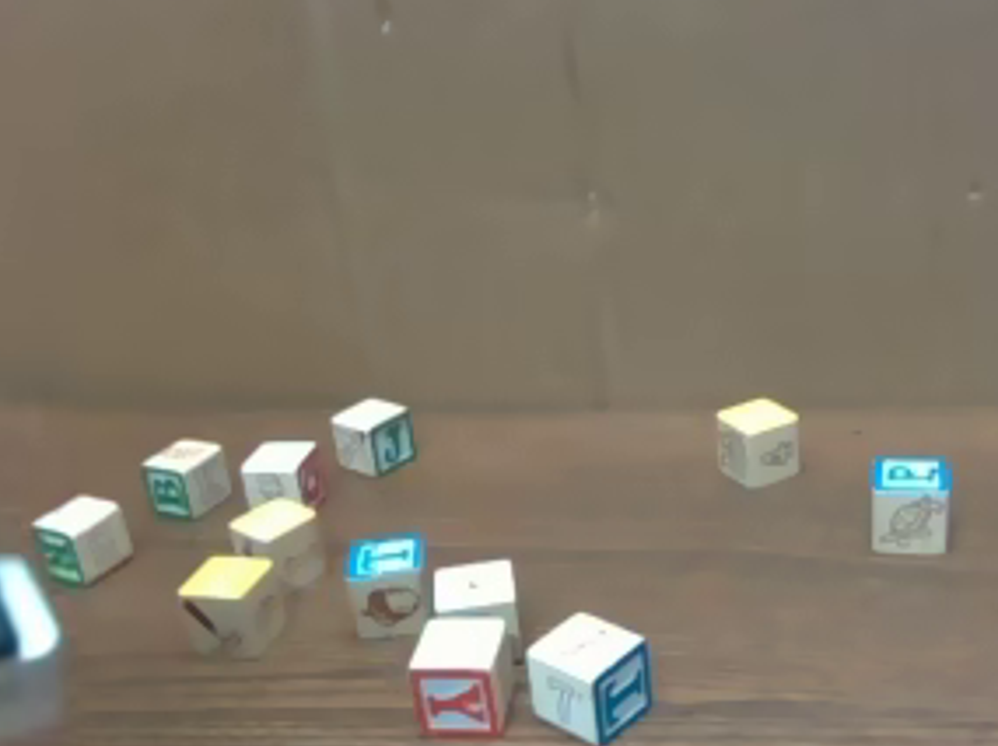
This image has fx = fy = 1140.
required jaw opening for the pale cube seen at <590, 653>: 0.045 metres
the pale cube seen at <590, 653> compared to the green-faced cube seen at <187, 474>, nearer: The pale cube
